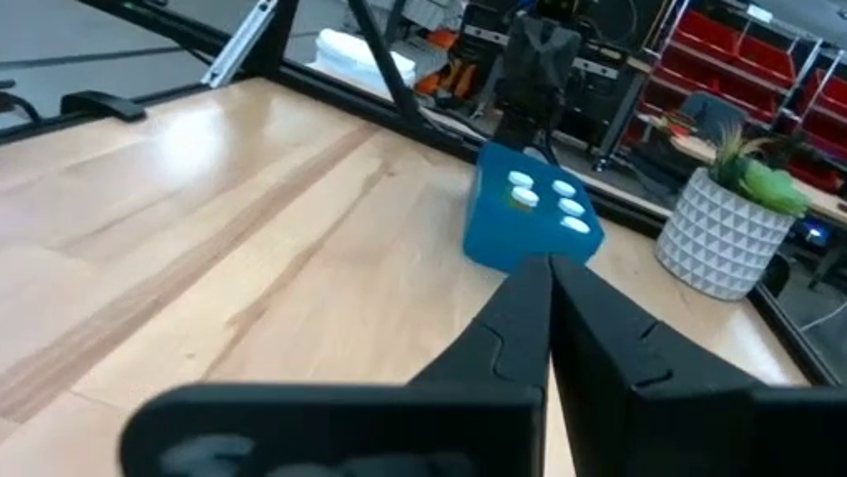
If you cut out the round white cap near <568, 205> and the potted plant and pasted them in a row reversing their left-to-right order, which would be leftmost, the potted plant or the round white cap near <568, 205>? the potted plant
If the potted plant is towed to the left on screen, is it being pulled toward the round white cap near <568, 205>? yes
